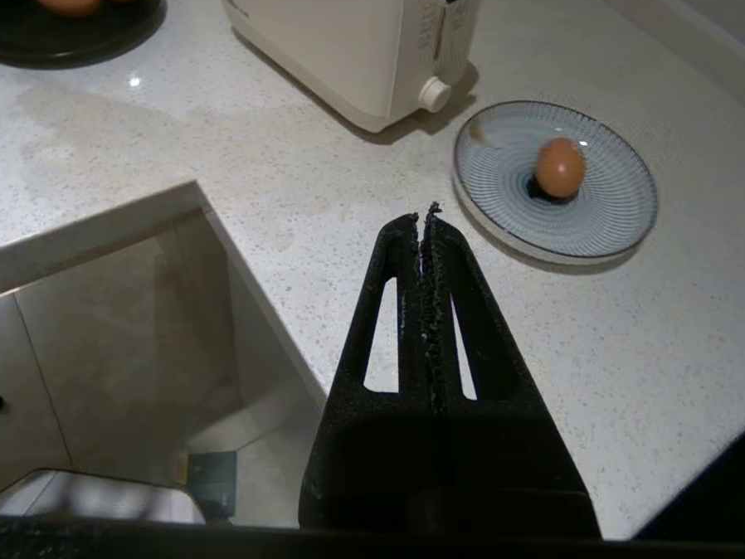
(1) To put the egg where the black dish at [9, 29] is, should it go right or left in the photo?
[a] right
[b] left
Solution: b
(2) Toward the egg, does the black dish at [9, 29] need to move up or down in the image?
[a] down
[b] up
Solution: a
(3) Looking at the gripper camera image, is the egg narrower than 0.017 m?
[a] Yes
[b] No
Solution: b
